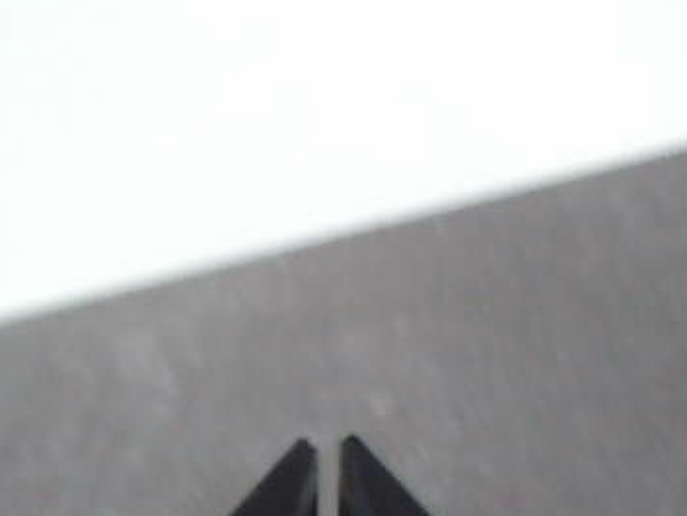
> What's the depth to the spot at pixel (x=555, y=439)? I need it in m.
Roughly 0.435 metres from the viewpoint.
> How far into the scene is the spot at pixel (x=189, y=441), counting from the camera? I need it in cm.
About 52.2 centimetres.
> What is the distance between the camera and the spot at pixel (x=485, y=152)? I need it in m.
Maybe 0.711 metres.
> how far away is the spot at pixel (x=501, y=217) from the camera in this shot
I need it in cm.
Roughly 69.7 centimetres from the viewpoint.
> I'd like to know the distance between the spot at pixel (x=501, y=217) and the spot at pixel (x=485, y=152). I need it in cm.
Roughly 5.6 centimetres in a straight line.
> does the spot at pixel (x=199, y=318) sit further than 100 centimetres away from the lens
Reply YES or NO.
NO
